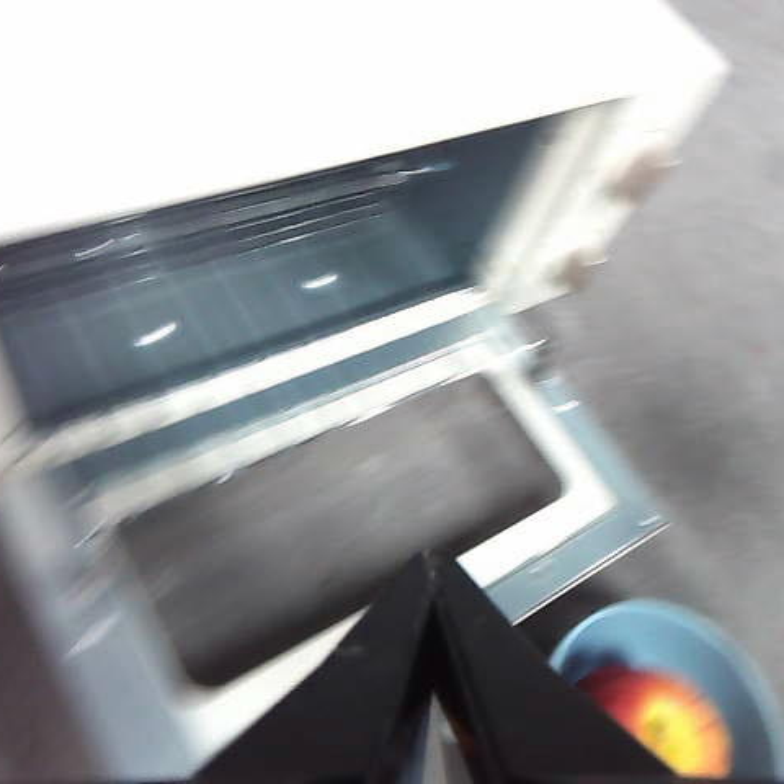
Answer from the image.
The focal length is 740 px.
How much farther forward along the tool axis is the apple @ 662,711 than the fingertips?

14.9 centimeters

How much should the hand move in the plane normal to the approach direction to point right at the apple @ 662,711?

Right: 9.8 centimeters and down: 17.1 centimeters

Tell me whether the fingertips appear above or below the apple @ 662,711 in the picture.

Above

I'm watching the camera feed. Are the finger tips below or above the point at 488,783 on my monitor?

Above

